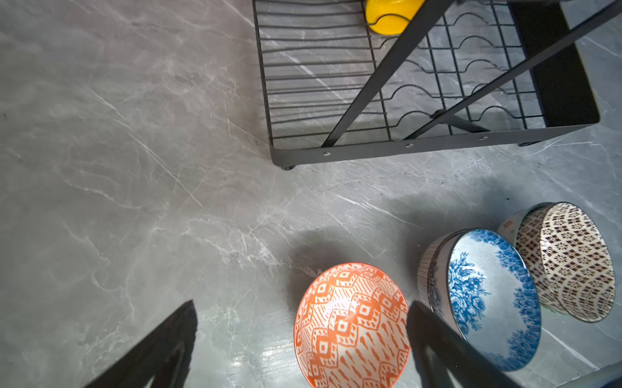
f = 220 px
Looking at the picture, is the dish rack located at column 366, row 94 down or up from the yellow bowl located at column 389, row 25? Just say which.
down
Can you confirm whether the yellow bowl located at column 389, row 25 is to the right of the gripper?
yes
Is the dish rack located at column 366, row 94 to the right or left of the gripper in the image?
right
